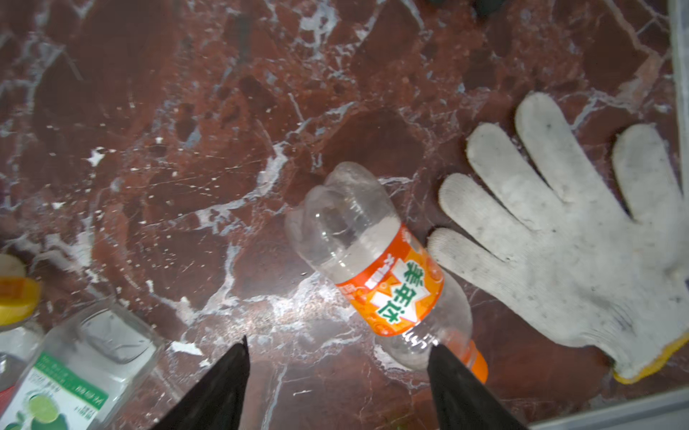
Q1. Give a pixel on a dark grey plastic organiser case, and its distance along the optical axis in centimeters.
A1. No dark grey plastic organiser case in this image

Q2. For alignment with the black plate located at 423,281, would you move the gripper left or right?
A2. Black plate not visible

